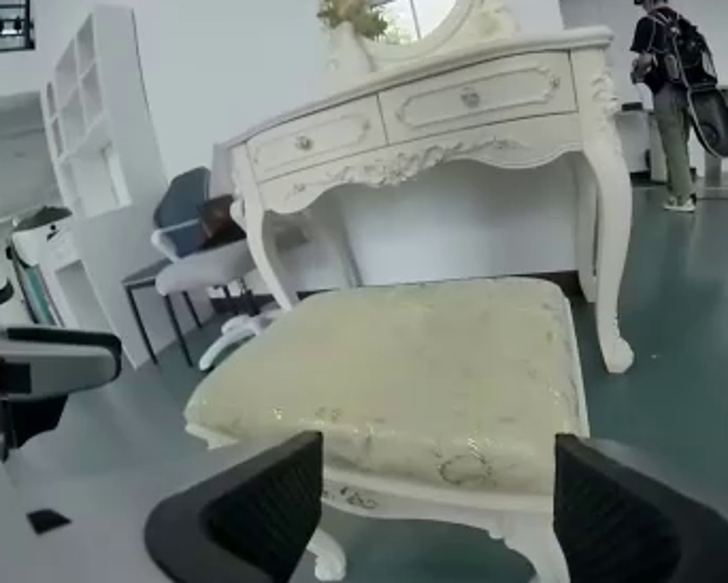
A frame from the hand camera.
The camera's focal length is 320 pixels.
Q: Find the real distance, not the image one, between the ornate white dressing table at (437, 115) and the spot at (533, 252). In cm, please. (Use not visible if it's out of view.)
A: 64.1 cm
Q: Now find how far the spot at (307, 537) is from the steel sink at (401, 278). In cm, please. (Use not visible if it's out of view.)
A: not visible
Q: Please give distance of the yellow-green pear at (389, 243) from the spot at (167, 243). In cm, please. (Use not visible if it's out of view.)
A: not visible
